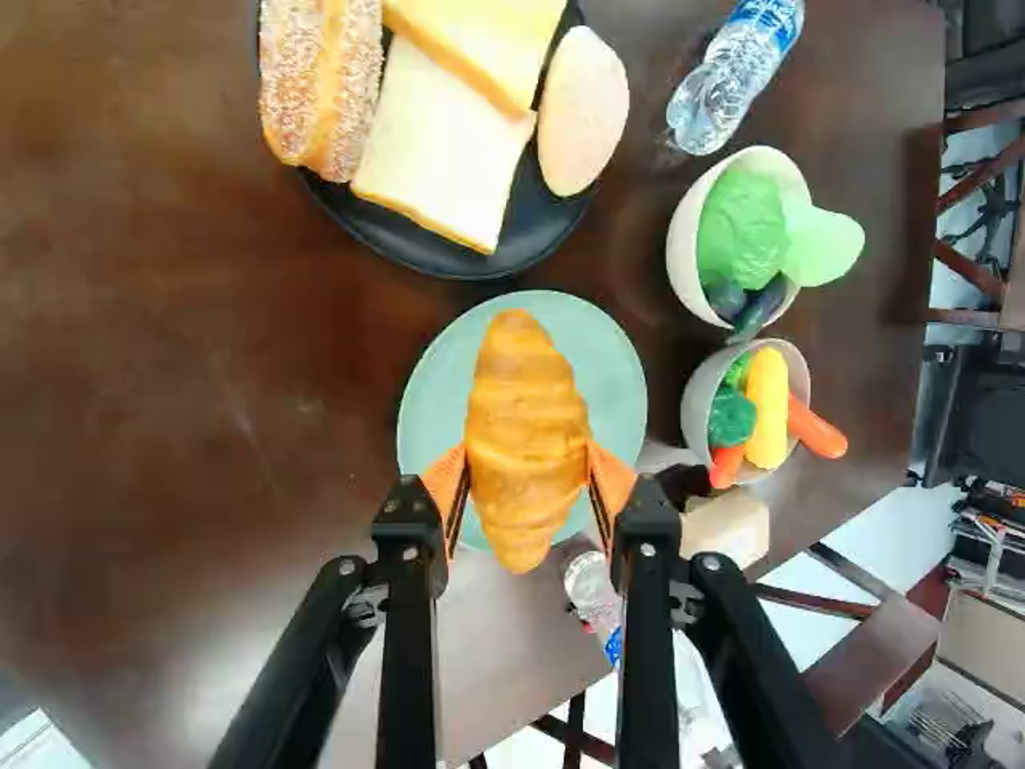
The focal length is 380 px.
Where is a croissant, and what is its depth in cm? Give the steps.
Position in the image: (529, 431)
Edges: (526, 313), (526, 571)
Span in pixels = 571 - 313 = 258 px
True span ≈ 12.2 cm
Depth = focal length × true span / span in pixels = 380 × 12.2 / 258 = 18.0 cm
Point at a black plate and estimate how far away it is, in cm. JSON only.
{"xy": [542, 217], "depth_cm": 33.7}
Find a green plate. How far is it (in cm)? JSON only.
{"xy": [599, 353], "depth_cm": 39.1}
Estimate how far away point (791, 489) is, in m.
0.596
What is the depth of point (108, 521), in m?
0.262
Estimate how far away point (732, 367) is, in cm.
39.7
